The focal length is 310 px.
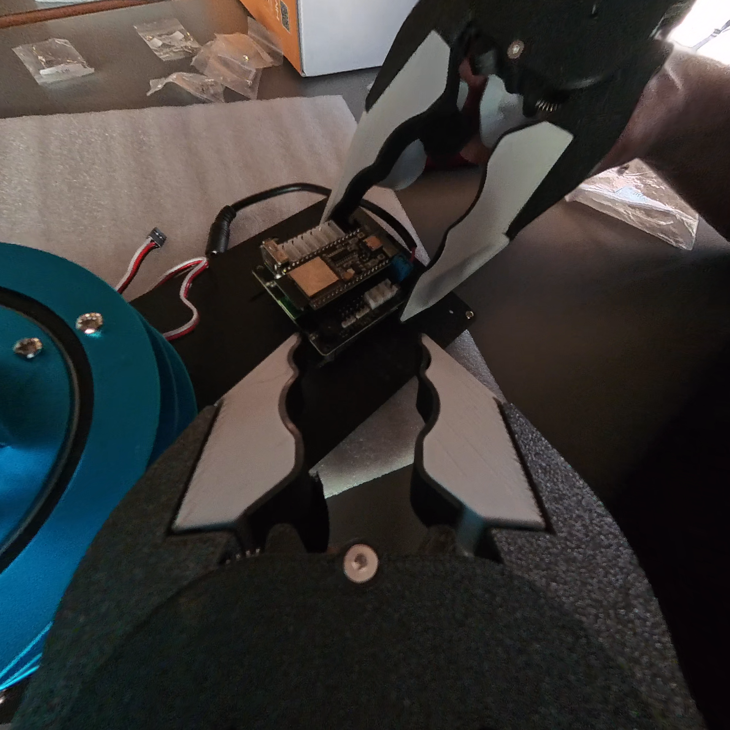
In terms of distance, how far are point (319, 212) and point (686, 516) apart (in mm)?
277

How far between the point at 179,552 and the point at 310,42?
0.372 m

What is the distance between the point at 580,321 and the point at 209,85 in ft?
1.139

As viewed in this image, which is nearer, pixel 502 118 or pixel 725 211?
pixel 502 118

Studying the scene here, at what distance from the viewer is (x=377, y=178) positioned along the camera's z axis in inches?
6.44

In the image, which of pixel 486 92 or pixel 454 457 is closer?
pixel 454 457

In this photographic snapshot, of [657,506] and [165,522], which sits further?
[657,506]

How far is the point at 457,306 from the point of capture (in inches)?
7.47

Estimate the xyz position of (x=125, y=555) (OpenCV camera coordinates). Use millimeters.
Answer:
(-44, 35, 56)

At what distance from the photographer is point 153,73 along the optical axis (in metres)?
0.259

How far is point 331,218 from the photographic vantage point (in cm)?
17.0

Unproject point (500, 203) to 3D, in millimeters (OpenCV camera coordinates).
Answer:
(59, -70, 133)

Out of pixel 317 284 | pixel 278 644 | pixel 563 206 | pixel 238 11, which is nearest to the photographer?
pixel 278 644

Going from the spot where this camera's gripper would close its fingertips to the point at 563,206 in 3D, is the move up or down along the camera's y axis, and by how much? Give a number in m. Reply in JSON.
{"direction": "up", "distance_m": 0.118}

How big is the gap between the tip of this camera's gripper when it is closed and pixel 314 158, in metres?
0.175

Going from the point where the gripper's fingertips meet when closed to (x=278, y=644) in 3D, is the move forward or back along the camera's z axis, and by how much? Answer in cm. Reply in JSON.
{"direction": "back", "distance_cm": 11.0}

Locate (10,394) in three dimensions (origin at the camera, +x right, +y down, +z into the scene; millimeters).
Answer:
(-89, 7, 77)

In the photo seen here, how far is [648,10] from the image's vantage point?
0.102 meters

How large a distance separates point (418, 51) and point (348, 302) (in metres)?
0.114

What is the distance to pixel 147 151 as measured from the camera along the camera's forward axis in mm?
220

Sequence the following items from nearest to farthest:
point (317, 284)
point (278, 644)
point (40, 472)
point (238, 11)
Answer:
point (278, 644) < point (40, 472) < point (317, 284) < point (238, 11)

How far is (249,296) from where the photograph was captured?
0.572 feet

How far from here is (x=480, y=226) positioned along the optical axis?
13.8 centimetres

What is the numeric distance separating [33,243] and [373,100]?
0.689ft

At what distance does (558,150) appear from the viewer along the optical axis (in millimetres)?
122

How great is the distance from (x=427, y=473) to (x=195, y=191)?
0.240 m

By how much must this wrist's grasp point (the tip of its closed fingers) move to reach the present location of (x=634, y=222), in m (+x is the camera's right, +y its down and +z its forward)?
(0.226, -0.105, 0.105)
